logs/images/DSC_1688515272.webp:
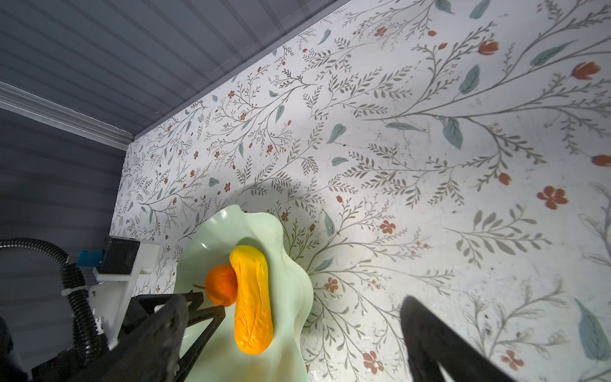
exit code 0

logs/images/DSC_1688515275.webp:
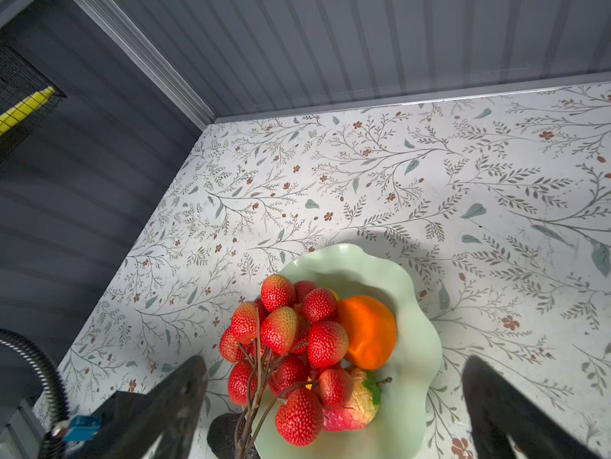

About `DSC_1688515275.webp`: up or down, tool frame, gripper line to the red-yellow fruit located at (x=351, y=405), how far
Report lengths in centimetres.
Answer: 17.2 centimetres down.
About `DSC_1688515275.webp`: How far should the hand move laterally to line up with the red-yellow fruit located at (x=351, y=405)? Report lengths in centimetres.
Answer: 1.7 centimetres right.
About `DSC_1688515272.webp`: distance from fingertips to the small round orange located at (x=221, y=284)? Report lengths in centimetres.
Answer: Approximately 22.3 centimetres.
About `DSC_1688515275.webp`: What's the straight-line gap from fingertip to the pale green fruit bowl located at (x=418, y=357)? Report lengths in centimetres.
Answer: Approximately 19.1 centimetres.
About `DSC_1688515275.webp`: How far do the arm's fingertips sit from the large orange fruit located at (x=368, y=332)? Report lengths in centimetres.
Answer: Approximately 17.6 centimetres.
